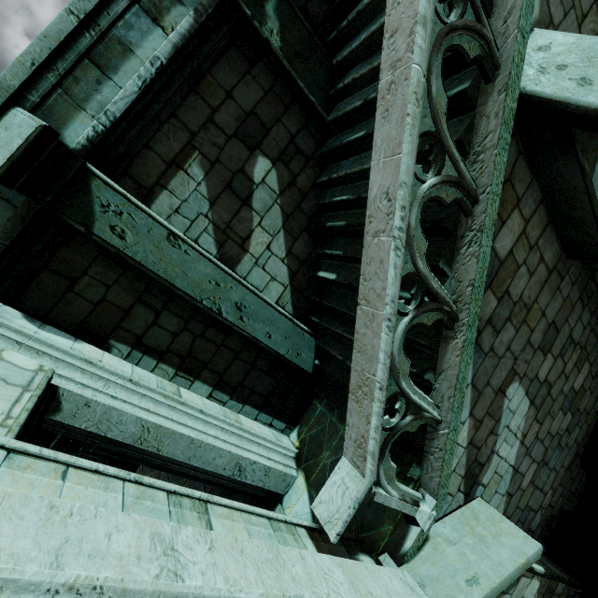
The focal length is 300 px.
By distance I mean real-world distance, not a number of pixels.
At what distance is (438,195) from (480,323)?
5.37 ft

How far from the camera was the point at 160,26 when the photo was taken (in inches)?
131

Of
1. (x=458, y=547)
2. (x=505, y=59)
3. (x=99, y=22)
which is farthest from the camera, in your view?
(x=458, y=547)

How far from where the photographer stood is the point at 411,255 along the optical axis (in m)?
2.49

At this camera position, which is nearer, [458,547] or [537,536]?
[458,547]

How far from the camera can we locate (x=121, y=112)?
329 centimetres

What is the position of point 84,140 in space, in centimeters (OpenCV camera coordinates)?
(-229, -169, 320)

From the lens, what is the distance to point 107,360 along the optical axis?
3.54 m

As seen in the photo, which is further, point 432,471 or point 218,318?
point 218,318

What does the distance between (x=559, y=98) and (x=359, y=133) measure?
2.05m

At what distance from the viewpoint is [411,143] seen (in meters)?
2.10

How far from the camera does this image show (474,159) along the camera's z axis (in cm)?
275

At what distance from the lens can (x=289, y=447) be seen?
473cm

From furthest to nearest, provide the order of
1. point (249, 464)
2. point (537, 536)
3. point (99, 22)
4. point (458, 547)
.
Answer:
point (537, 536) > point (249, 464) > point (458, 547) > point (99, 22)

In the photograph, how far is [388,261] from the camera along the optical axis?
2273 mm

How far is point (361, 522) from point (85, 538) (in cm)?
325

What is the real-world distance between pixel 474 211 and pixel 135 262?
3721mm

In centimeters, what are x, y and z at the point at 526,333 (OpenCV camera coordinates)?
(294, 44, 386)

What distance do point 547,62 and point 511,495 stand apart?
5.63 m

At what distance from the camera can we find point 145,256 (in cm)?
368

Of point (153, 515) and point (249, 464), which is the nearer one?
point (153, 515)

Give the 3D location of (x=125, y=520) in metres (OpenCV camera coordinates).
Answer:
(-0.92, 1.18, 1.59)

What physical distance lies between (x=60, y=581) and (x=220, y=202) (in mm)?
3901
